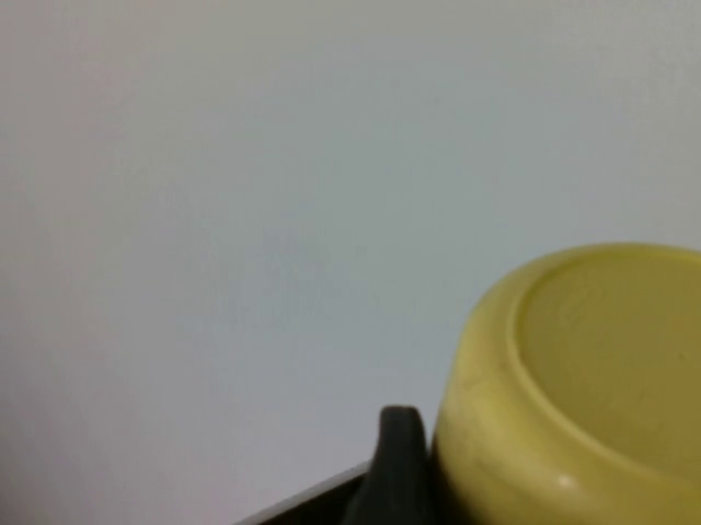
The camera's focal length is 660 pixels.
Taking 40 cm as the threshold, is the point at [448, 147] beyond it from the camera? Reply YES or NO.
YES.
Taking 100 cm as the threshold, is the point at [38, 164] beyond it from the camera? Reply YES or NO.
NO.
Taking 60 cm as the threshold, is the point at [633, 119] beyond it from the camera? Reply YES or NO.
NO.
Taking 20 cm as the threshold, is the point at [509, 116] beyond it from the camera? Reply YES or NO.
YES.
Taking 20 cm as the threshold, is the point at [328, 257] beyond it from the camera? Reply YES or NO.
YES.
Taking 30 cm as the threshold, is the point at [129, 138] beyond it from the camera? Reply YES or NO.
YES.
